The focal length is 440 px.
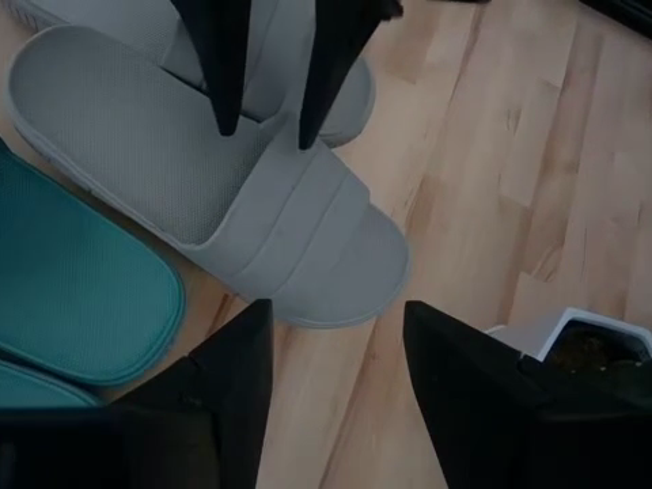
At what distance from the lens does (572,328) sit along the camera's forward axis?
34.4 cm

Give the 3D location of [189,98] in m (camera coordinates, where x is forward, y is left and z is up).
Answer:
(0.243, 0.077, 0.082)

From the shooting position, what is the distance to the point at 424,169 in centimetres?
51.0

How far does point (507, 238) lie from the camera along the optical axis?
0.515 m

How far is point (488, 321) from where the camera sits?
479 mm

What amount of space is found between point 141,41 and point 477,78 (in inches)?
17.32

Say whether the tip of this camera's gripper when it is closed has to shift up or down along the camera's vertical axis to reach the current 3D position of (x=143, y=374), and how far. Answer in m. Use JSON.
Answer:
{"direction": "down", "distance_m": 0.051}

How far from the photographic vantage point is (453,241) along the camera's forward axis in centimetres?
49.4

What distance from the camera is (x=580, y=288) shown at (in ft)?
1.721

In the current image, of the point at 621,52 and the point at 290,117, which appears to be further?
the point at 621,52

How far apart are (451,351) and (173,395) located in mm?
48

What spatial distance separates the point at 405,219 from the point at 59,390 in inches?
14.50

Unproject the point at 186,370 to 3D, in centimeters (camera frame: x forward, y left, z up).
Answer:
(6.9, 2.2, -2.0)

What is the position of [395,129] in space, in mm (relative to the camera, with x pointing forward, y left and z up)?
(514, -80, 132)

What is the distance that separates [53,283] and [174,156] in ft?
0.301

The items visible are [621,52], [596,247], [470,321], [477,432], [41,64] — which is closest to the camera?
[477,432]

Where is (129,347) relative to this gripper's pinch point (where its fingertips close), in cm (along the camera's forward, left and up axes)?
(10.8, 10.4, -3.3)

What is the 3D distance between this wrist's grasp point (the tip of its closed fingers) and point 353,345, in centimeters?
33.2

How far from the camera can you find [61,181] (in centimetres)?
25.4

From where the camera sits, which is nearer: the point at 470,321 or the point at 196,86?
the point at 196,86

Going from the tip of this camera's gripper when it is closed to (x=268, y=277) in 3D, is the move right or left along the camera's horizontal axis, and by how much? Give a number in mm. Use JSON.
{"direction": "left", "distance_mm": 36}

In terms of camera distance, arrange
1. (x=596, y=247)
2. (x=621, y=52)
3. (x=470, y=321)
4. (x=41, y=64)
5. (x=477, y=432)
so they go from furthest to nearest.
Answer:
(x=621, y=52) > (x=596, y=247) > (x=470, y=321) > (x=41, y=64) > (x=477, y=432)

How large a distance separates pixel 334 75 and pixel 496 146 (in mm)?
402

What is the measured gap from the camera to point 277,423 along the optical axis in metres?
0.392

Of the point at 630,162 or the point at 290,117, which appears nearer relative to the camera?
the point at 290,117

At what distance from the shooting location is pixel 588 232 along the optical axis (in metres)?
0.550

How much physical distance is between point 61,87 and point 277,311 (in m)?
0.177
